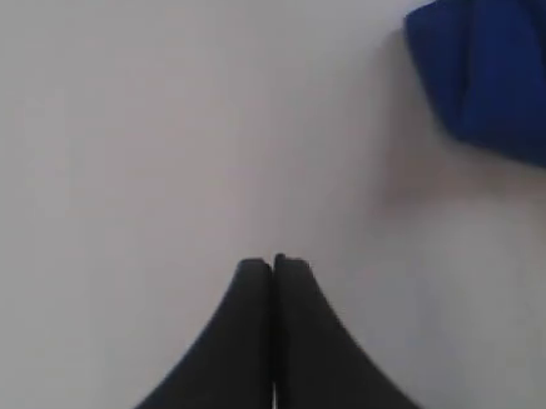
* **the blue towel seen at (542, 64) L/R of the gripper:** Right
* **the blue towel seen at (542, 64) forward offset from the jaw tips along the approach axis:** 20.1 centimeters
